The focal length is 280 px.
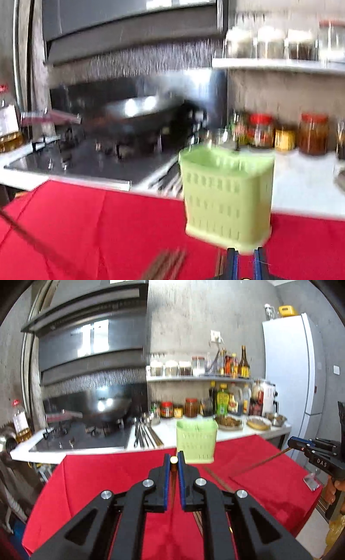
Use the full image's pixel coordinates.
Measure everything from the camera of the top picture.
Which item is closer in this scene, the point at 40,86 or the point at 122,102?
the point at 122,102

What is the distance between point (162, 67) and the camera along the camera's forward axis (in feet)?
3.335

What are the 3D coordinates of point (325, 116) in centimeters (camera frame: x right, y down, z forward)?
(44.9, -8.5, 73.0)

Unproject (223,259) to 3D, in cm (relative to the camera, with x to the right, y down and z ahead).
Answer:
(7.1, 17.7, 37.4)

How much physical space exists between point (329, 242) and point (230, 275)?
0.381 m

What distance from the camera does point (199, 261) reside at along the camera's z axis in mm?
384

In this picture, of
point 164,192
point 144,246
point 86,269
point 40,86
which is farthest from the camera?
point 40,86

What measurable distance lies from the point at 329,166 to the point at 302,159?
91 millimetres

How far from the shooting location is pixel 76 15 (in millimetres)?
1074

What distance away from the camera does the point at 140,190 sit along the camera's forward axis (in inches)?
25.88

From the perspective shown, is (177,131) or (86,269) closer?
(86,269)

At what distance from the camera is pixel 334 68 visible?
62.6 centimetres

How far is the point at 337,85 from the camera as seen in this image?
0.742 m

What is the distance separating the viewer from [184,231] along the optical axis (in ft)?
1.527

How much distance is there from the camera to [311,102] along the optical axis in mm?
799

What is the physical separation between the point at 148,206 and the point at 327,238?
0.360 meters

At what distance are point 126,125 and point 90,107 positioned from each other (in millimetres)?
551

